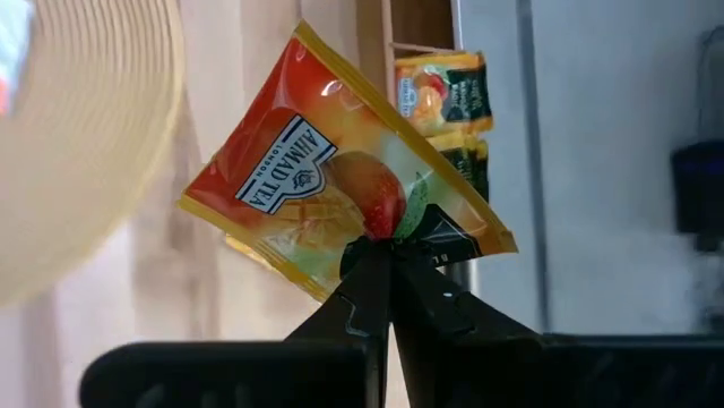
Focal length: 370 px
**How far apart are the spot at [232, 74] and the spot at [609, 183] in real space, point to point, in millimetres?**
About 2028 millimetres

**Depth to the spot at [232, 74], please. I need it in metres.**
About 0.293 metres

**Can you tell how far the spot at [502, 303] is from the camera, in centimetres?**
About 149.7 centimetres

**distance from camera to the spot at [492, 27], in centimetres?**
About 152.0 centimetres

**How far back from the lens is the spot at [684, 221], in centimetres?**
About 199.9 centimetres

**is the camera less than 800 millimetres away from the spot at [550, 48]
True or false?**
False

